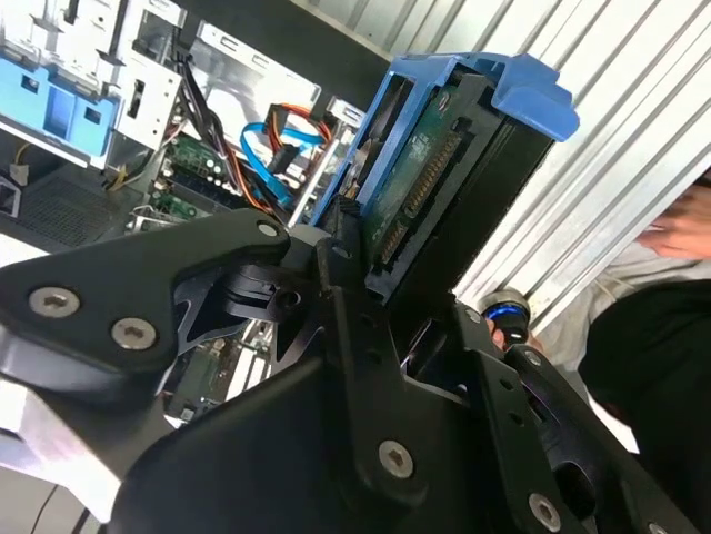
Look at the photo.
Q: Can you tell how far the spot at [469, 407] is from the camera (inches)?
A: ~3.6 inches
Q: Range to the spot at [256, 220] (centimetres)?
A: ~11.0 centimetres
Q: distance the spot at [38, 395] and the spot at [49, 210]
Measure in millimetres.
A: ~445 millimetres
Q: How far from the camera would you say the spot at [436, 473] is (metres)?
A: ~0.071 metres
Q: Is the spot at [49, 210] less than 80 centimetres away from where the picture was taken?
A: yes
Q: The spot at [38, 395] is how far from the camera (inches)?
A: ~2.4 inches
